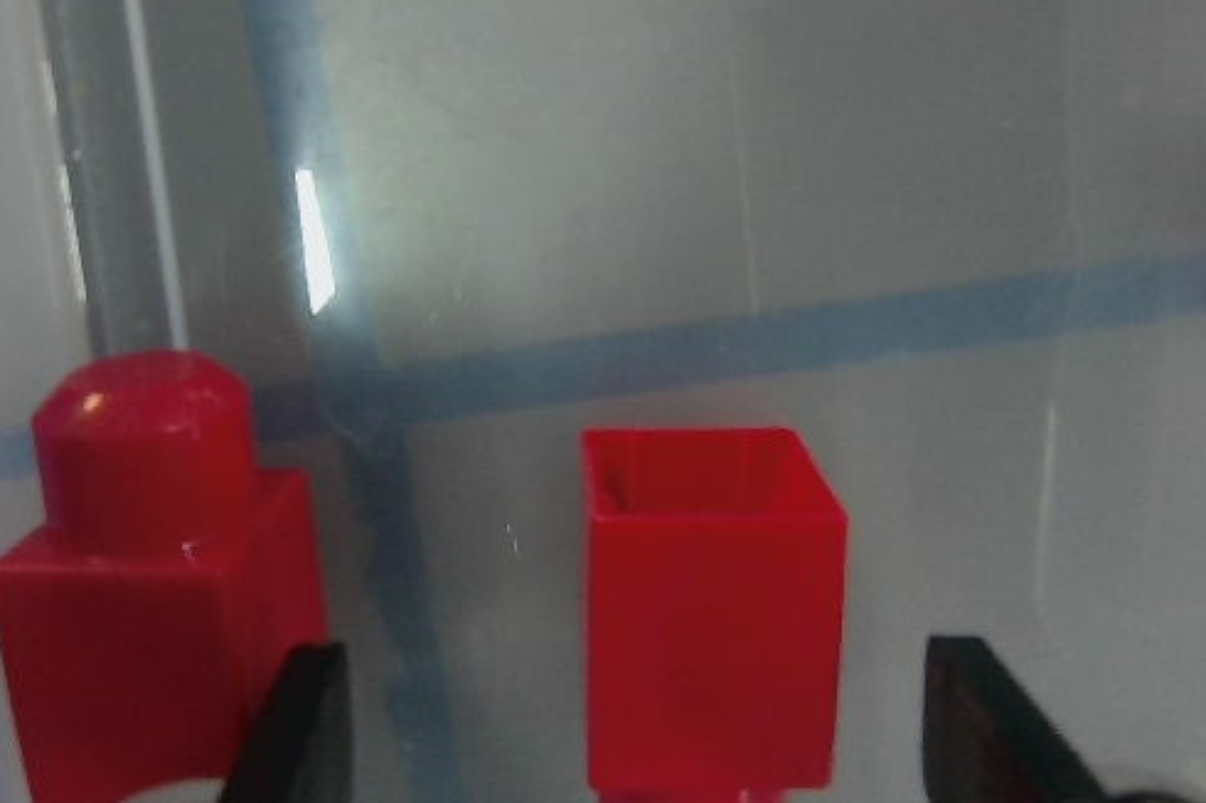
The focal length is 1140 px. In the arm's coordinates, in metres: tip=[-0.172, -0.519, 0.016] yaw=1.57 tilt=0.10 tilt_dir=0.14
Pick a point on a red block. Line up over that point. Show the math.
Red block: pixel (156, 602)
Going straight down, the gripper lands at: (631, 681)
Offset right in the image ≈ -0.059 m
Offset up in the image ≈ 0.022 m
Image right, in the arm's axes = (cos(yaw), sin(yaw)) = (cos(1.57), sin(1.57)) = (0.001, 1.000)
Image up, in the arm's axes = (-sin(yaw), cos(yaw)) = (-1.000, 0.001)
Move = offset right × image right + offset up × image up = -0.059 × (0.001, 1.000) + 0.022 × (-1.000, 0.001) = (-0.022, -0.059) m
Goal = tip + move = (-0.172, -0.519) + (-0.022, -0.059) = (-0.194, -0.578) m
Length of the move = √((-0.022)² + (-0.059)²) = 0.063 m
Lined up to begin with (within 0.02 m)? 0.063 ≥ 0.02, so no
